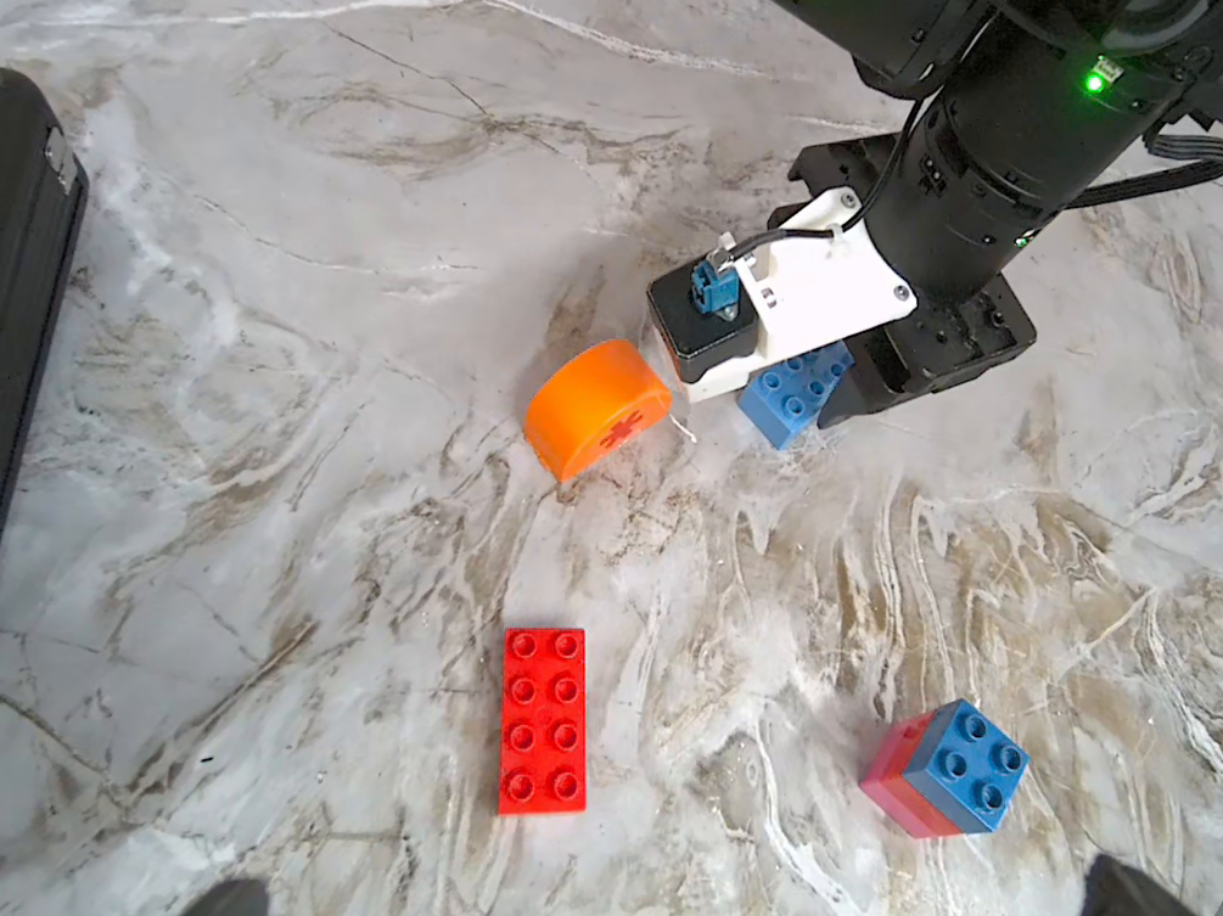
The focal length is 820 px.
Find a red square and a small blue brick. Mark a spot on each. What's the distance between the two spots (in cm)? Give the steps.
Red square: at (544, 712), depth ≈ 31.1 cm
Small blue brick: at (966, 768), depth ≈ 29.6 cm
Difference across the image ≈ 15.5 cm
Depth difference = 31.1 − 29.6 = 1.5 cm
Total distance = √(difference across the image² + depth difference²) = √(15.5² + 1.5²) = 15.6 cm
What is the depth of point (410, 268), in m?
0.401
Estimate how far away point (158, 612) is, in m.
0.312
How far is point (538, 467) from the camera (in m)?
0.372
